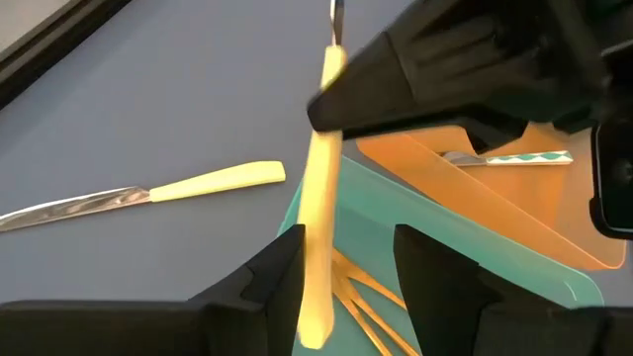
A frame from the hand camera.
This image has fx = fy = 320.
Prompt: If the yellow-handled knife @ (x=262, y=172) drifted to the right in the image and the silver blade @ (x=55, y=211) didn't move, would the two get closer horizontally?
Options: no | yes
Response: no

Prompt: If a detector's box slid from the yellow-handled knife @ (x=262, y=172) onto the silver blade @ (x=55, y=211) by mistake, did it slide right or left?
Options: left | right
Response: left

